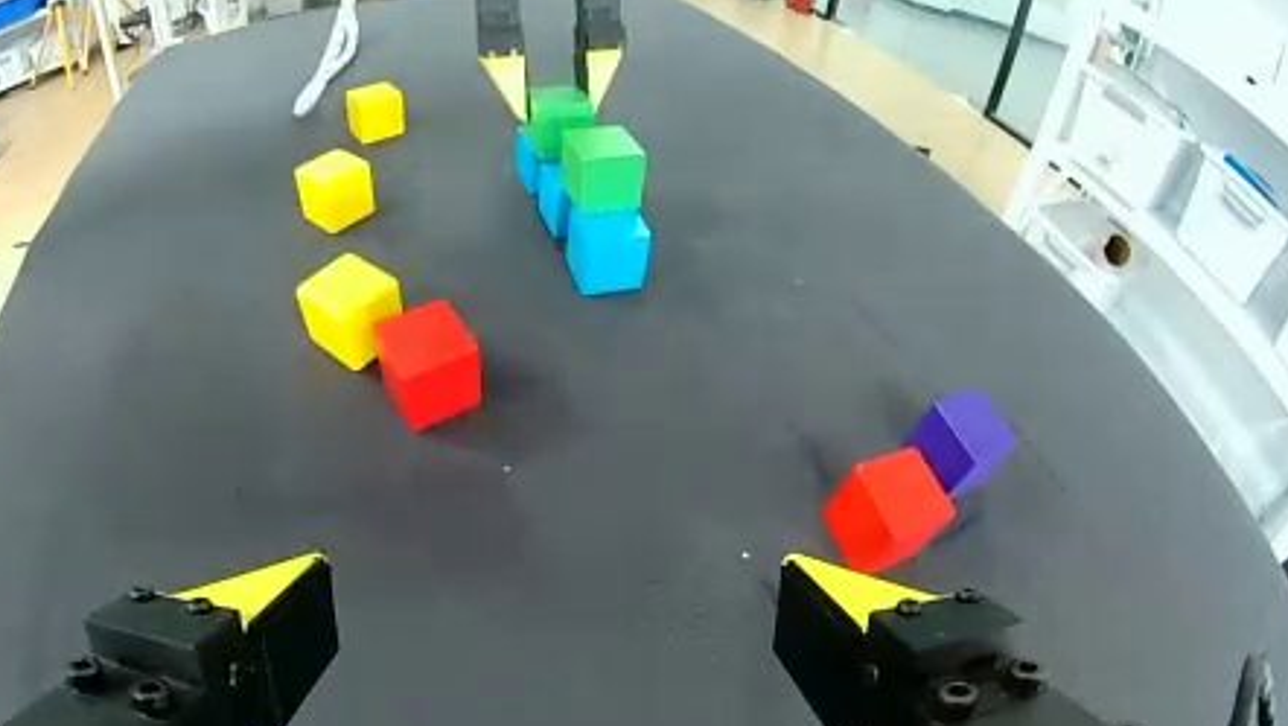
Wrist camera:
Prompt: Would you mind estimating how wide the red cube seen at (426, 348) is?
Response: 0.034 m

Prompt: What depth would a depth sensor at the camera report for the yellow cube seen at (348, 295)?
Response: 0.222 m

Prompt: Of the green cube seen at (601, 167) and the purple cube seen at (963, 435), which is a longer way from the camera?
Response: the green cube

